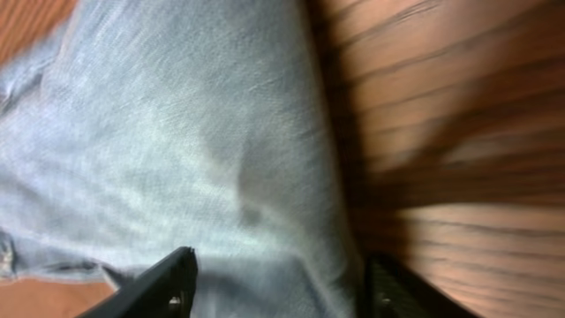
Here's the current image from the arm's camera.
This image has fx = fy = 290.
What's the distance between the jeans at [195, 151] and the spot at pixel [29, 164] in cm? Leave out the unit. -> 19.4
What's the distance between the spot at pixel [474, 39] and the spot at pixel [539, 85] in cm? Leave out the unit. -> 1.8
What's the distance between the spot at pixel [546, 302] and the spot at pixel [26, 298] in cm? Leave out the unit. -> 112.5
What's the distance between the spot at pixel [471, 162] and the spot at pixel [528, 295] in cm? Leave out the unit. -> 5.4
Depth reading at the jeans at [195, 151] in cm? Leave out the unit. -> 13.0
